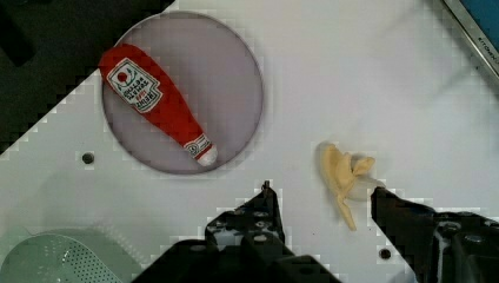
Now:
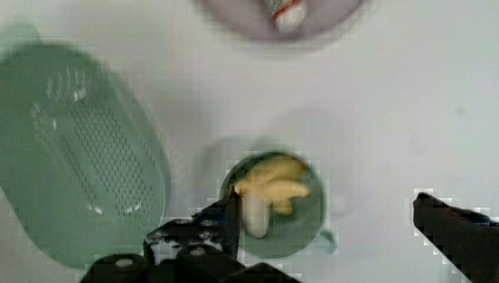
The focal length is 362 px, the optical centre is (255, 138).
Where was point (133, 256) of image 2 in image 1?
on the gripper
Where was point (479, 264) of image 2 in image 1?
on the gripper
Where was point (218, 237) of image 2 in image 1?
on the gripper
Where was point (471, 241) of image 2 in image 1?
on the gripper
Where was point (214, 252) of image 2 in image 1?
on the gripper
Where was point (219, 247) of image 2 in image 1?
on the gripper
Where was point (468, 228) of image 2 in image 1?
on the gripper
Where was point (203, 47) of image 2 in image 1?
out of view
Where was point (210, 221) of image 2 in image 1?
on the gripper
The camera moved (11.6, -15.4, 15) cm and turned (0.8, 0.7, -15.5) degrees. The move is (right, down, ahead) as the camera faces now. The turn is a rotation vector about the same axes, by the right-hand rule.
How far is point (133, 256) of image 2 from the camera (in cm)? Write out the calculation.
Same point in image 1: it moves with the camera, so can't triangulate
Depth: about 9.7 cm
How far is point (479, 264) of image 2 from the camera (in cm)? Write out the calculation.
Same point in image 1: it moves with the camera, so can't triangulate
Depth: about 12.3 cm
